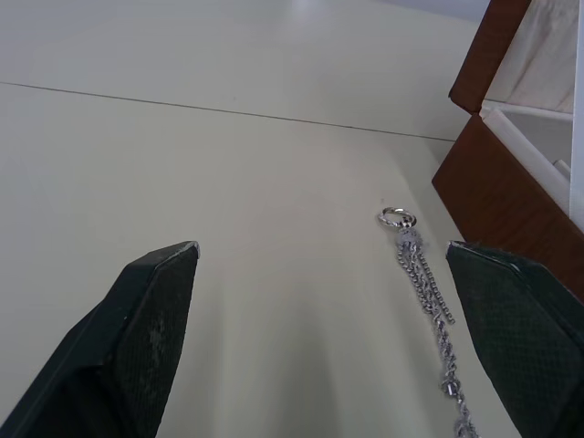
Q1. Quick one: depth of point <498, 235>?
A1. Roughly 18.1 centimeters from the viewpoint.

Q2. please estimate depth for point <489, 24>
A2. Roughly 19.5 centimeters.

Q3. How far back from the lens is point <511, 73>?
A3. Close to 21.5 centimeters.

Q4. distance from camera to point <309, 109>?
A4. Estimated at 27.4 centimeters.

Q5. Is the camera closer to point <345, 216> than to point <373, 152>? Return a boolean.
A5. True

